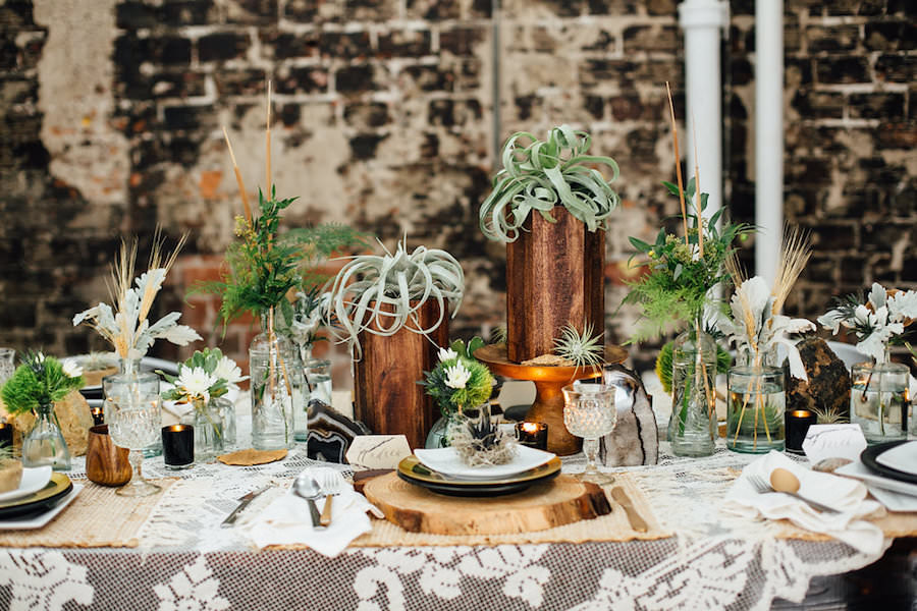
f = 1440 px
[INFO] estimated depth of the surface at (424, 285): 2.43 meters
[INFO] the wooden cylinder vase at (553, 283) observed depth: 2.44 meters
[INFO] closer one (the round wood slice at (486, 509), the surface at (375, 344)): The round wood slice at (486, 509)
[INFO] distance between the gold rimmed plate at (475, 487) and the wooden cylinder vase at (553, 283): 0.50 meters
[INFO] est. distance the burlap table runner at (555, 534) to the round wood slice at (486, 509): 0.11 meters
[INFO] estimated depth of the burlap table runner at (555, 534): 1.99 meters
